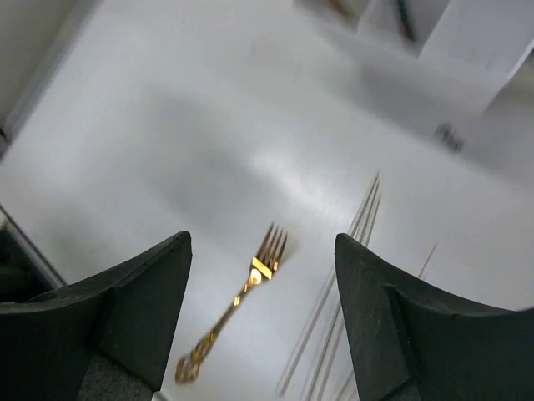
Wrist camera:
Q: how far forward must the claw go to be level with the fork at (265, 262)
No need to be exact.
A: 9cm
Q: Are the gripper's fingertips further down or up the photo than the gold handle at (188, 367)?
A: Up
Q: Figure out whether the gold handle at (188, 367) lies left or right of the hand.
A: Left
